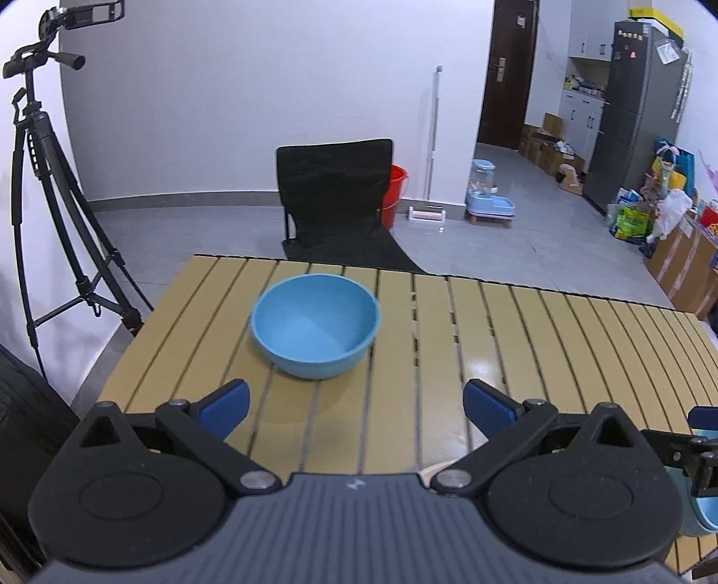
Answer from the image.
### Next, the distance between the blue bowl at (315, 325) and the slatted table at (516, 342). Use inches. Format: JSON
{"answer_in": 11.5}

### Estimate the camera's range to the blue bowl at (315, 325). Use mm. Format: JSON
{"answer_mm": 450}

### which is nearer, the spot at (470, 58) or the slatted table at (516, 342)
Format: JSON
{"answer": "slatted table at (516, 342)"}

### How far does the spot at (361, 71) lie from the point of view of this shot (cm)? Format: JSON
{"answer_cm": 134.9}

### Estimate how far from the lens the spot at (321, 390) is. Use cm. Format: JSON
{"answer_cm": 38.6}

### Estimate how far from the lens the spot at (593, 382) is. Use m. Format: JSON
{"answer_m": 0.396}

